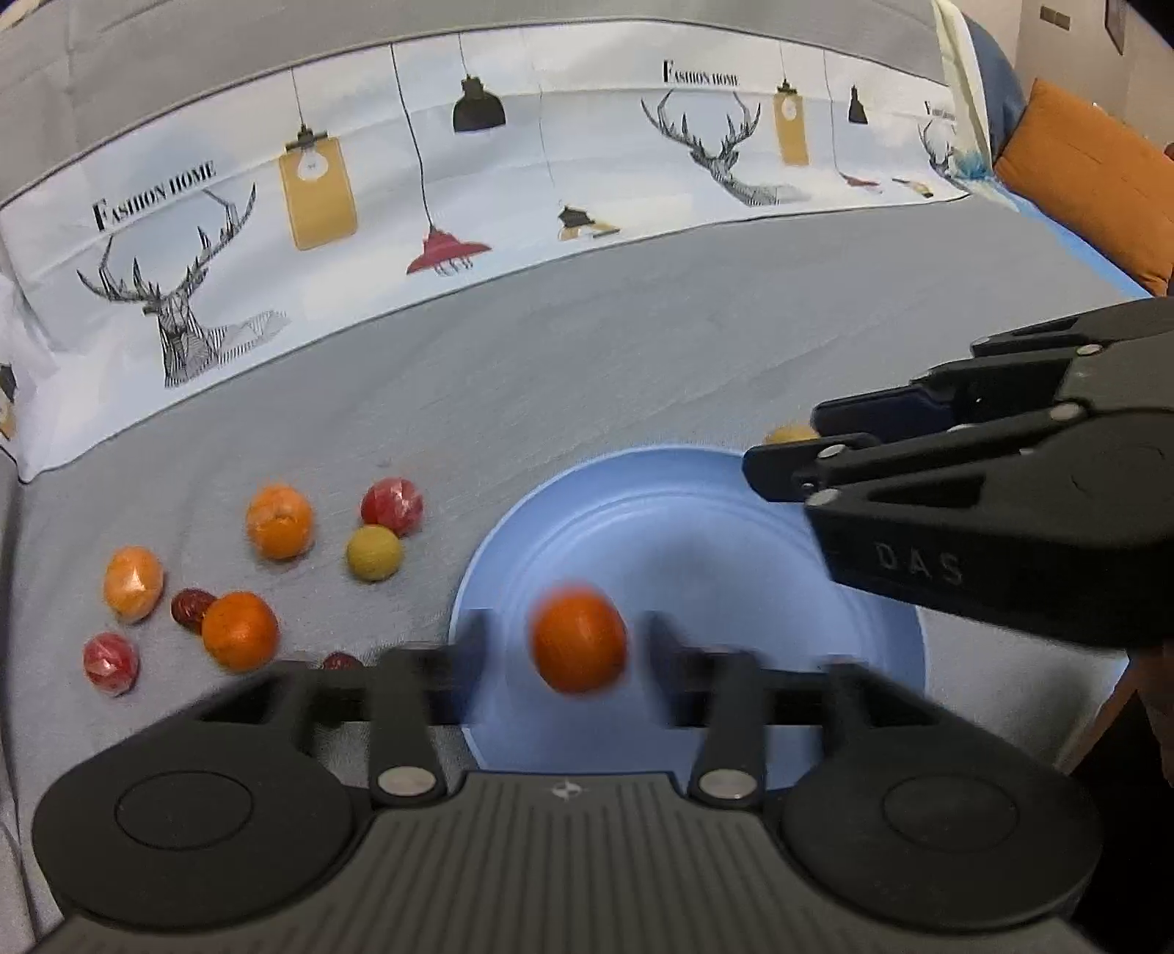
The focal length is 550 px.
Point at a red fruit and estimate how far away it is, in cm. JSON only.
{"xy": [393, 501], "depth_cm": 25.8}
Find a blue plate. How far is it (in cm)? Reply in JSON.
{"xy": [666, 528], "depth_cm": 25.9}
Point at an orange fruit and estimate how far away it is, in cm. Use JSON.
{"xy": [238, 630], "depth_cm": 20.2}
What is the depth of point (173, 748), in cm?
5.5
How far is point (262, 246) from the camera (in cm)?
39.6
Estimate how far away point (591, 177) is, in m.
0.515
